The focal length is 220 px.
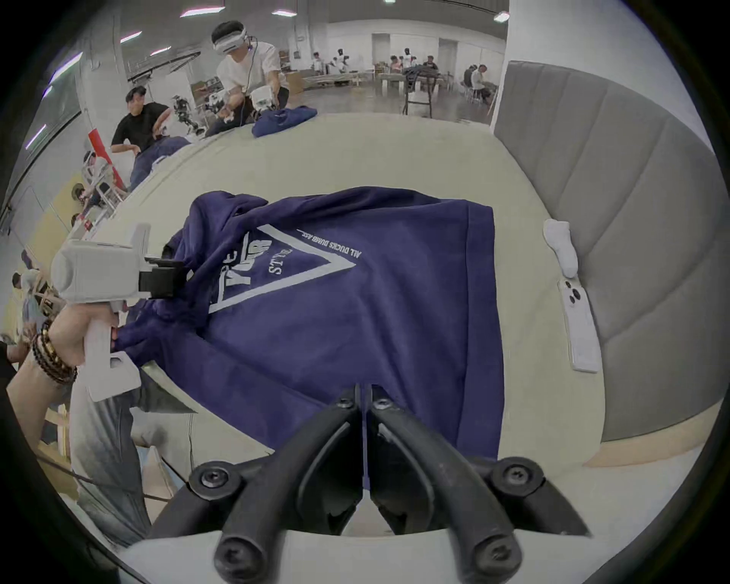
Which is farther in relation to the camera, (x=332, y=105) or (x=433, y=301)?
(x=332, y=105)

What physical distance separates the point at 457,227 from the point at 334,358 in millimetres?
254

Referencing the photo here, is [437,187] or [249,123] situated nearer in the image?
[437,187]

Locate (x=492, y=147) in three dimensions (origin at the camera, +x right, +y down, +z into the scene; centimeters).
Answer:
(45.0, -51.4, 56.6)

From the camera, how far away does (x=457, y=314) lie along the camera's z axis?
0.787 ft

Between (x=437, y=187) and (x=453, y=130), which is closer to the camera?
(x=437, y=187)

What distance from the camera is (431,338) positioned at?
22.4 cm

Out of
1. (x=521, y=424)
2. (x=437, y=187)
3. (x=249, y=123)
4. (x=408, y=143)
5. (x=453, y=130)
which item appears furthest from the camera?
(x=249, y=123)

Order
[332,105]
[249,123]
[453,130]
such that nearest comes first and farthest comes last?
1. [453,130]
2. [249,123]
3. [332,105]

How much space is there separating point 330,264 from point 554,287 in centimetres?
35.6

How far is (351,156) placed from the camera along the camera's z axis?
47.4cm

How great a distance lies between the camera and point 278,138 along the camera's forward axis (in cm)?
61.2

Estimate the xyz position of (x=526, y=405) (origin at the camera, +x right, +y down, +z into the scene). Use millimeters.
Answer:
(188, 132, 184)

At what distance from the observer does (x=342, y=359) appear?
0.217m

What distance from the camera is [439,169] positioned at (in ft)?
1.445

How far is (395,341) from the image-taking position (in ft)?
0.729

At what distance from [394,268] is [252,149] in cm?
69.9

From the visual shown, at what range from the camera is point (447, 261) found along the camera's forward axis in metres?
0.276

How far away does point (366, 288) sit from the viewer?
0.837 feet

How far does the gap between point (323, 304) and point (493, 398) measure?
8.68 inches

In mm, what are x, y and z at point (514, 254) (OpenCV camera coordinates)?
(248, -63, 300)

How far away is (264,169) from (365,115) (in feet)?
1.850

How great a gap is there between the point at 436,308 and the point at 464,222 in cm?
15.7
